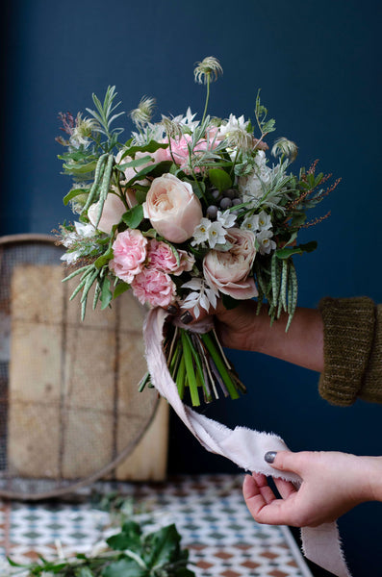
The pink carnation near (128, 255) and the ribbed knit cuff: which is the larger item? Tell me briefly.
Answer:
The bigger one is the ribbed knit cuff.
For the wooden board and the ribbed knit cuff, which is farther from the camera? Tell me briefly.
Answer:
The wooden board, by depth.
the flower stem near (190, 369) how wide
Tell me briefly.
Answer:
Roughly 0.009 m.
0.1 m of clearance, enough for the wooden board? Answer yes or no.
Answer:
No.
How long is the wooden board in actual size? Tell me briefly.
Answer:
Roughly 0.400 m at its longest.
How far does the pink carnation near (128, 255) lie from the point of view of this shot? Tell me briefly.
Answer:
0.967 m from the camera.
